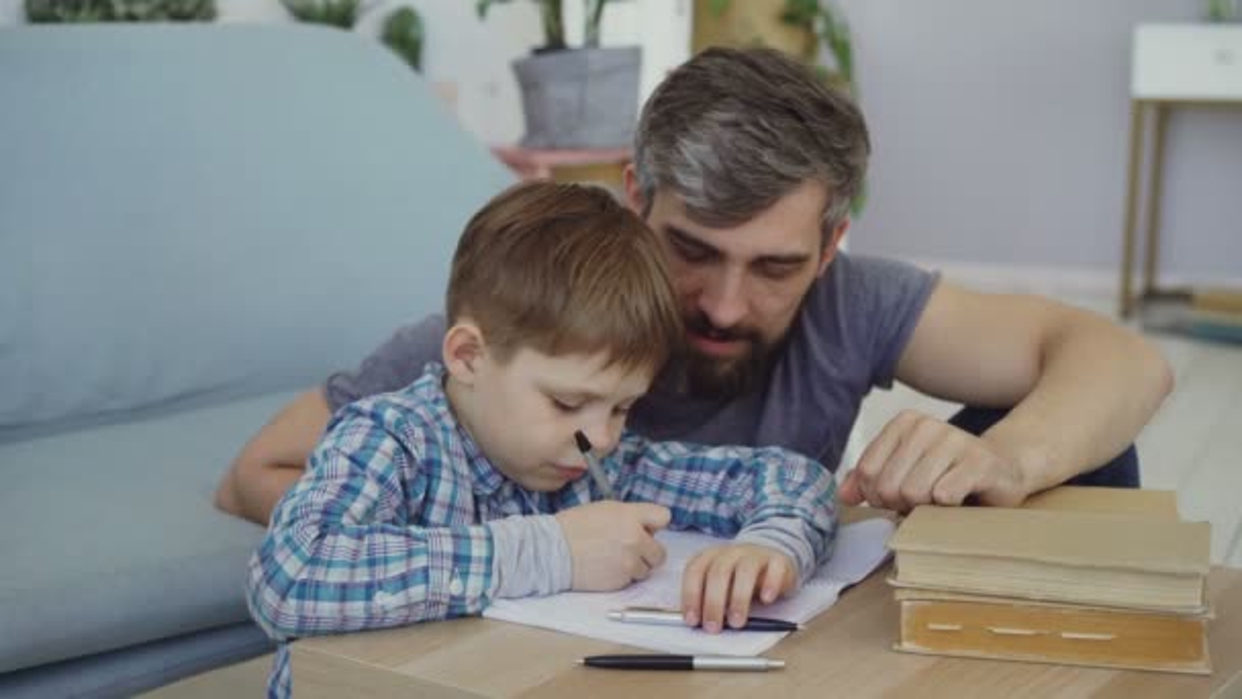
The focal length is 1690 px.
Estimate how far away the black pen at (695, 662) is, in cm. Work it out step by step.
Opposite edges: (580, 661), (784, 661)
Actual size across the line of sight ≈ 12.7 cm
Apparent size = 784 − 580 = 204 px
Distance = focal length × actual size / apparent size = 1690 × 12.7 / 204 = 105.2 cm
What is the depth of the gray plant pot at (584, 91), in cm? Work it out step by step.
Opposite edges: (512, 69), (640, 69)
Actual size across the line of sight ≈ 29.8 cm
Apparent size = 640 − 512 = 128 px
Distance = focal length × actual size / apparent size = 1690 × 29.8 / 128 = 393.5 cm
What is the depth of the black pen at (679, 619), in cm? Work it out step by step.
Opposite edges: (609, 612), (800, 629)
Actual size across the line of sight ≈ 12.7 cm
Apparent size = √((800 − 609)² + (629 − 612)²) = 192 px
Distance = focal length × actual size / apparent size = 1690 × 12.7 / 192 = 111.8 cm
